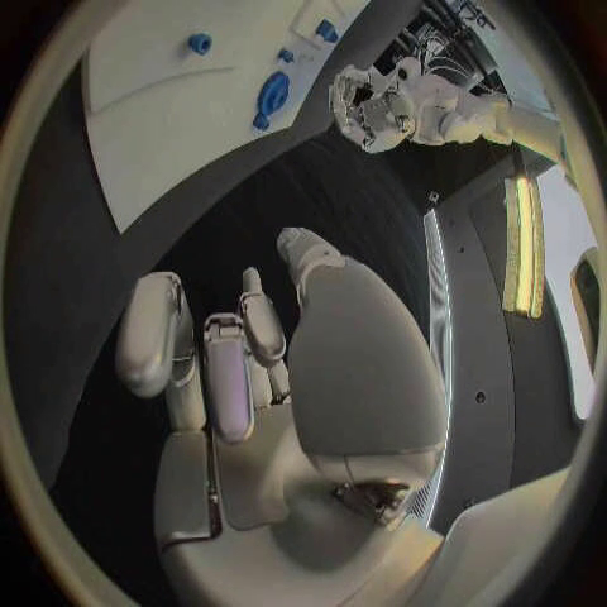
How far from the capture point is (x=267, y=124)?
0.208 metres

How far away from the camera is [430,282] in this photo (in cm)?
183.2

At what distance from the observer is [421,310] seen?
1538 mm

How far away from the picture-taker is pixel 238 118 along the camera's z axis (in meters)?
0.170

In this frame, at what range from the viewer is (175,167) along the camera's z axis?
0.137m

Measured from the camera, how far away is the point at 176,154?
0.126 m

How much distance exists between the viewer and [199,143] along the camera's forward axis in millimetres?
146

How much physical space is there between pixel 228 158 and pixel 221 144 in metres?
0.049

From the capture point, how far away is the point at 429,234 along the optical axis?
2097 millimetres

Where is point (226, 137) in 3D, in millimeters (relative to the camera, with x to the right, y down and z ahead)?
(-102, -187, 182)

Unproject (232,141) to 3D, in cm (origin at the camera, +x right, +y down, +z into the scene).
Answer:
(-10.0, -19.3, 19.7)

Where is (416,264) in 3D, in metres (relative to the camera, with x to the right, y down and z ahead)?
(1.349, -0.346, 1.652)

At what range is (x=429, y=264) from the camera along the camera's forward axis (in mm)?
1946
